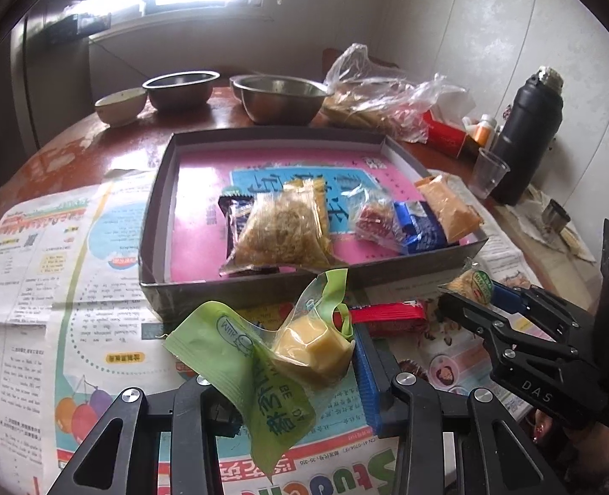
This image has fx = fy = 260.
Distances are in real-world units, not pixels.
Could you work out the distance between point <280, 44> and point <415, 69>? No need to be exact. 68 cm
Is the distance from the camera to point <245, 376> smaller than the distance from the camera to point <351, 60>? yes
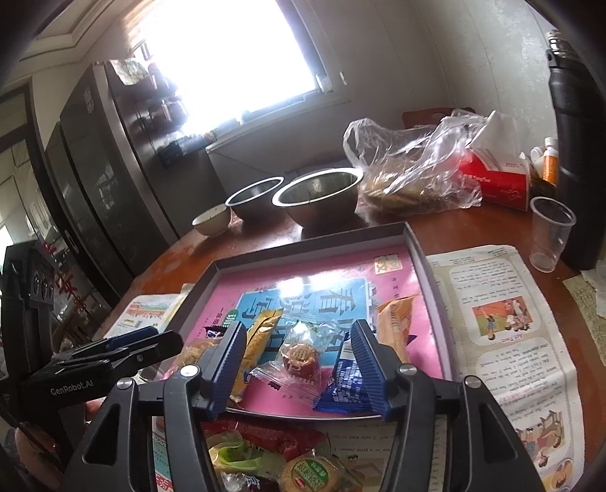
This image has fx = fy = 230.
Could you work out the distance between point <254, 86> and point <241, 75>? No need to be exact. 12 cm
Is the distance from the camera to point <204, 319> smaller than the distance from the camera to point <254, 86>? yes
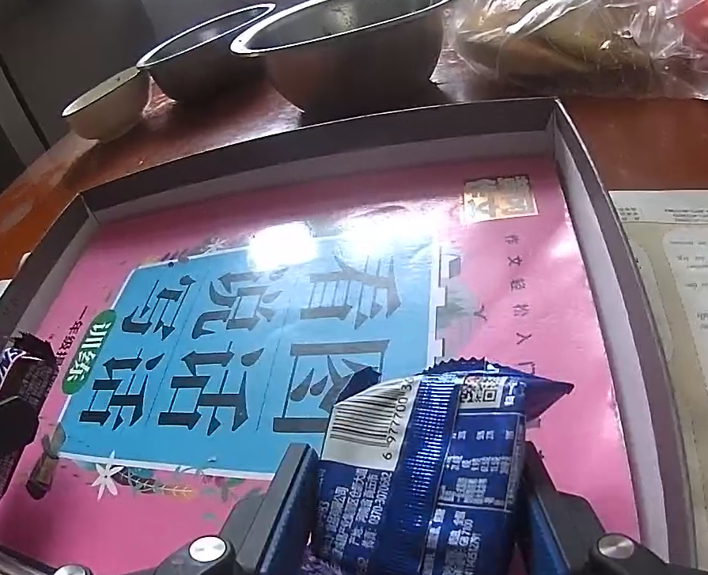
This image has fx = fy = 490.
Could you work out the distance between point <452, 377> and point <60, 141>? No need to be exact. 73 cm
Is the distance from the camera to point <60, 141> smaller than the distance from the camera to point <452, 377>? no
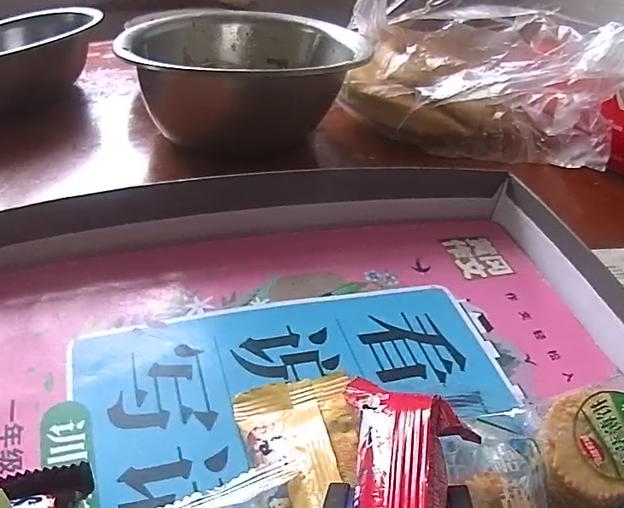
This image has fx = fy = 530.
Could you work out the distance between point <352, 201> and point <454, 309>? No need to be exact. 8 cm
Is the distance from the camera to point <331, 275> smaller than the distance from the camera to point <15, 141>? yes
